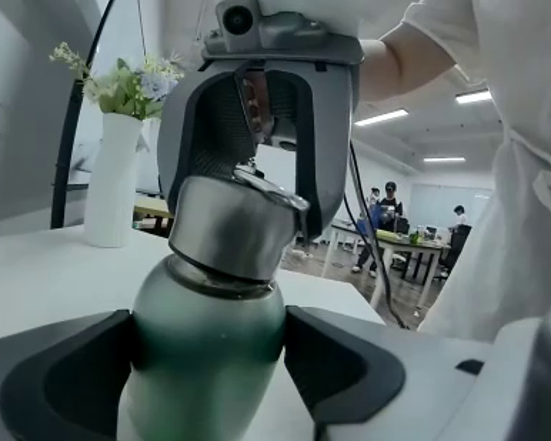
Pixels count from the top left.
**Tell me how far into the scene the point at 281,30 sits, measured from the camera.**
10.3 cm

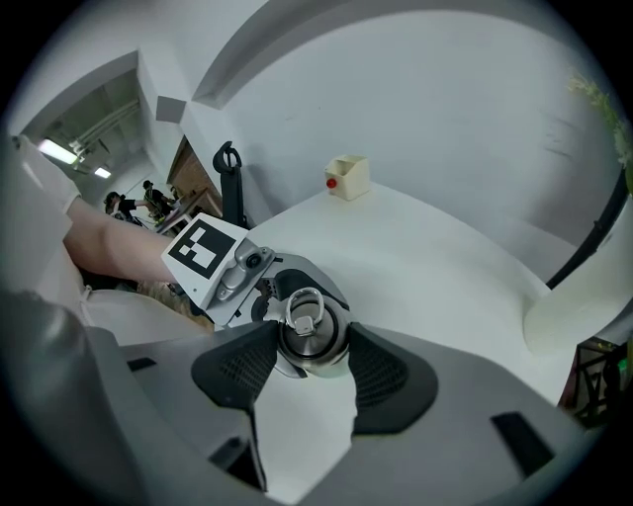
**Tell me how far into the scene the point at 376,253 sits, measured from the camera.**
29.2 cm

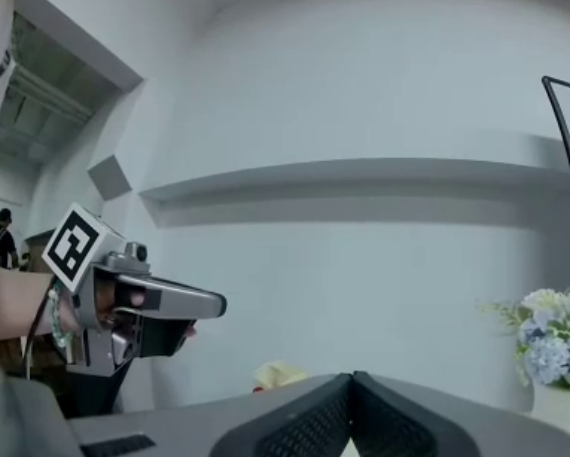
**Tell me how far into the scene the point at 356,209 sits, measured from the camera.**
81.1 cm

